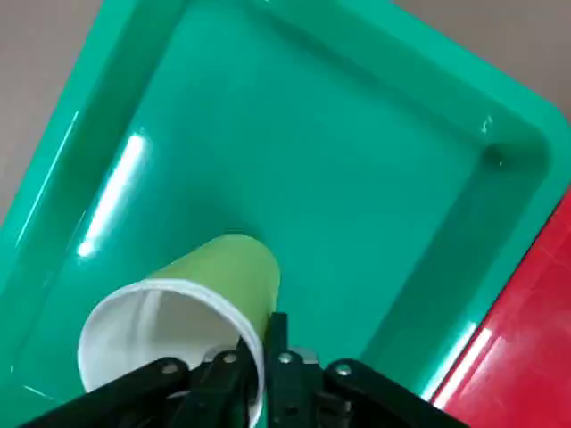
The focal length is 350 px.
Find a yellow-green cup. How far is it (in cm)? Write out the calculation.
Position in the image: (212, 298)
Edge pixels: (103, 300), (263, 333)
Size in pixels = √((263 − 103)² + (333 − 300)²) = 163 px
True size ≈ 5.5 cm
Depth = focal length × true size / size in pixels = 350 × 5.5 / 163 = 11.8 cm
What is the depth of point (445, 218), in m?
0.214
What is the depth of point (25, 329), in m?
0.212
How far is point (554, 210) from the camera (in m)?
0.187
